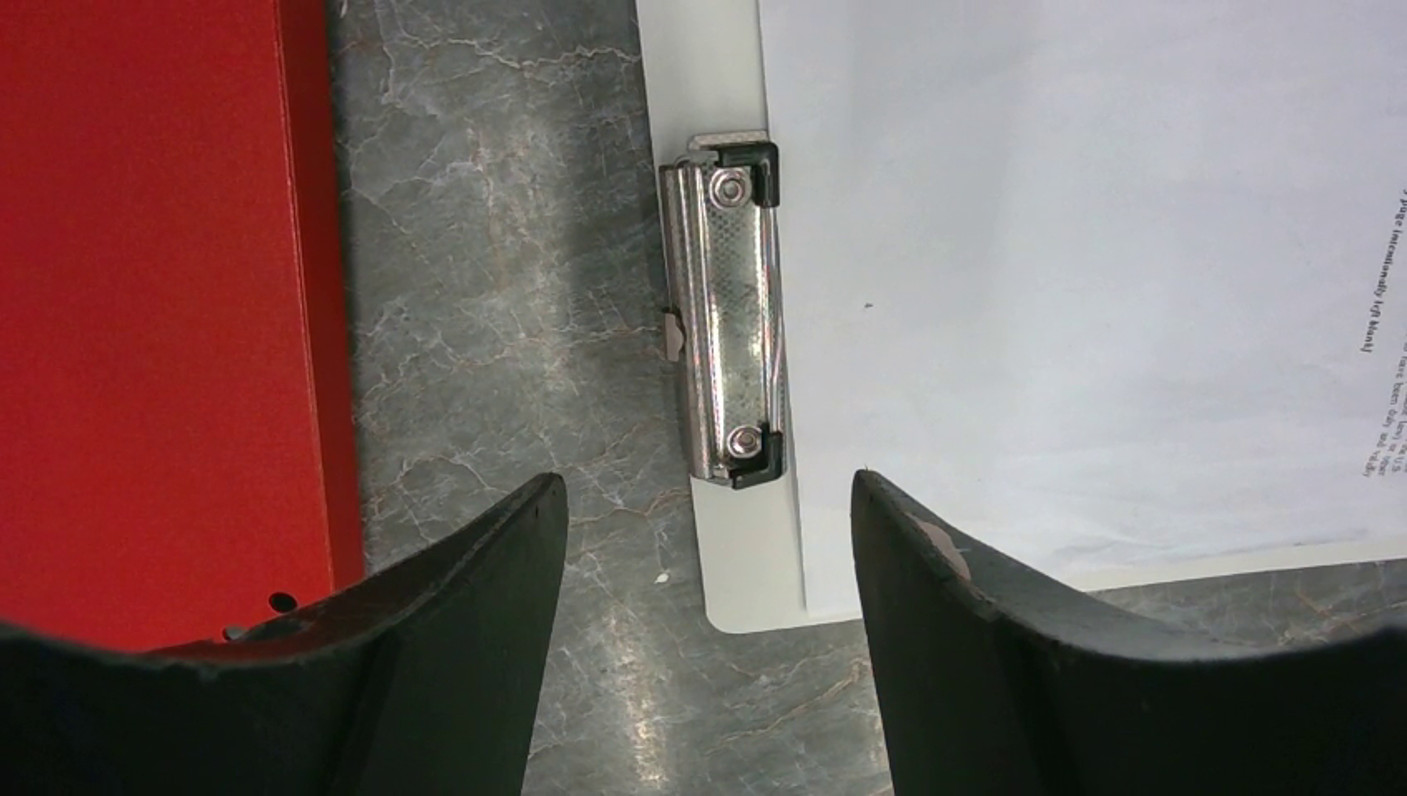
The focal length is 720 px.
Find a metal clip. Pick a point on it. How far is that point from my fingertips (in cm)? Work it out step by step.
Where the fingertips would meet: pixel (705, 490), depth ≈ 14.9 cm
Metal clip: pixel (720, 191), depth ≈ 18.1 cm
Forward = object depth - fingertip depth = 18.1 - 14.9 = 3.2 cm
Right of the fingertips ≈ 0.3 cm
Down from the fingertips ≈ -7.1 cm
Distance = √(forward² + right² + down²) = √(3.2² + 0.3² + (-7.1)²) = 7.8 cm
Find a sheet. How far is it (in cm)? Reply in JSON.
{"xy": [1097, 174], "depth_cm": 18.7}
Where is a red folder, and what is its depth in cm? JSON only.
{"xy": [178, 448], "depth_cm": 18.4}
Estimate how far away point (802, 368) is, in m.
0.205
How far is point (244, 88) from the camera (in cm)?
14.9
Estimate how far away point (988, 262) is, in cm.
19.6
